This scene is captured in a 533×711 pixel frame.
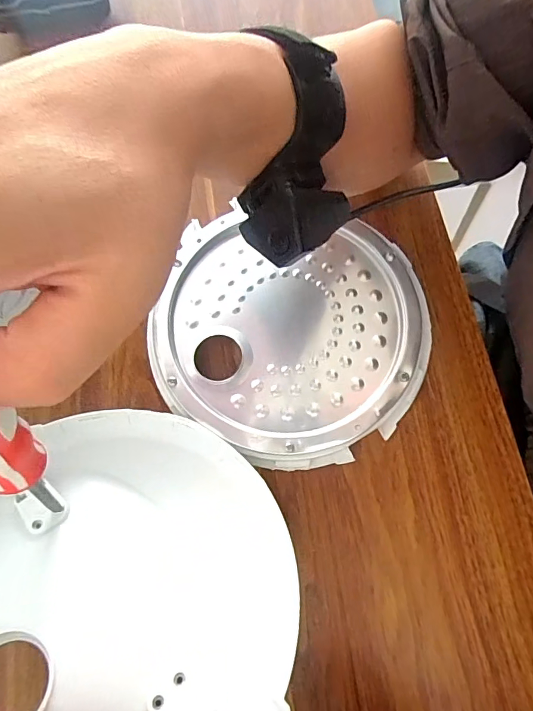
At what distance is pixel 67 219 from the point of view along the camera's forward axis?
10.7cm

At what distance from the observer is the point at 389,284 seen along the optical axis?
12.22 inches

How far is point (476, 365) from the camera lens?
308mm

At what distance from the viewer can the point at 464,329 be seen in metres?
0.31

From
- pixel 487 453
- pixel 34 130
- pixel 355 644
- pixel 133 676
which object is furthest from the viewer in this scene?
pixel 487 453

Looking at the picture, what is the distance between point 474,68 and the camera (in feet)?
0.71

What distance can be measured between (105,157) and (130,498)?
22.4cm

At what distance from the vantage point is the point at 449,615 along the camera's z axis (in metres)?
0.27

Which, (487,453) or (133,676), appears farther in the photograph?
(487,453)

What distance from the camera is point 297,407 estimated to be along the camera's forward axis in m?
0.29

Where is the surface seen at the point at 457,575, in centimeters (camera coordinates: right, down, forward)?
(11.9, 13.8, 27.2)

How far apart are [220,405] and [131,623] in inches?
5.19

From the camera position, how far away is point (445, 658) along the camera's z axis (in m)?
0.26

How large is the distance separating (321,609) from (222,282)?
226 mm

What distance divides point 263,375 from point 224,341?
0.119 ft

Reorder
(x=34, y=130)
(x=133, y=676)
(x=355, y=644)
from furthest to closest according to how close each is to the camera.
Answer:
1. (x=355, y=644)
2. (x=133, y=676)
3. (x=34, y=130)

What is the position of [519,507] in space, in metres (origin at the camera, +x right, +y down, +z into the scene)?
(0.164, 0.098, 0.281)

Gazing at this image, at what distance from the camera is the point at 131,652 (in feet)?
0.76

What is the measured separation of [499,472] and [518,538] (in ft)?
0.14

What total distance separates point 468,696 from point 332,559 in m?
0.10

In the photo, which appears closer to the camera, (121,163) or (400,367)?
(121,163)

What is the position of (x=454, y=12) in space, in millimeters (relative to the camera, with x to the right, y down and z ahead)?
(97, -177, 225)
